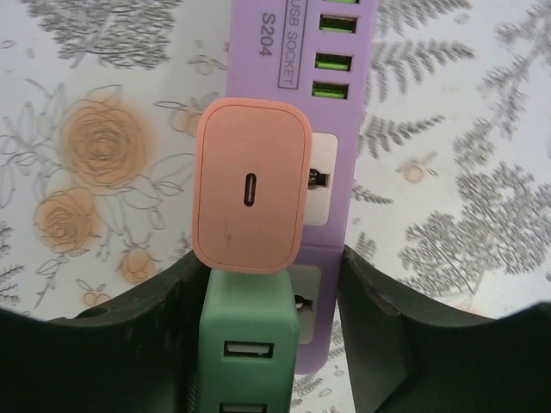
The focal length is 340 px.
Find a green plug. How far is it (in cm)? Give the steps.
Pixel: (250, 344)
Opposite edges: (199, 340), (298, 342)
Size in pixels = √((298 - 199)² + (342 - 340)²) = 99 px
True size ≈ 2.6 cm
Distance from the camera = focal length × true size / size in pixels = 340 × 2.6 / 99 = 8.9 cm
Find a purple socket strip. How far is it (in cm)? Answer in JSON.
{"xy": [331, 103], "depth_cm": 11.8}
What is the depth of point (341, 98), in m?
0.12
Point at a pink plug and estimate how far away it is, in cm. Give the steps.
Pixel: (250, 185)
Opposite edges: (242, 272), (258, 100)
Size in pixels = √((258 - 242)² + (272 - 100)²) = 173 px
True size ≈ 4.5 cm
Distance from the camera = focal length × true size / size in pixels = 340 × 4.5 / 173 = 8.8 cm
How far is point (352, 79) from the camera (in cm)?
11.6
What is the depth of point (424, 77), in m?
0.15
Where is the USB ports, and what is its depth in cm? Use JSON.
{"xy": [337, 24], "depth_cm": 11.5}
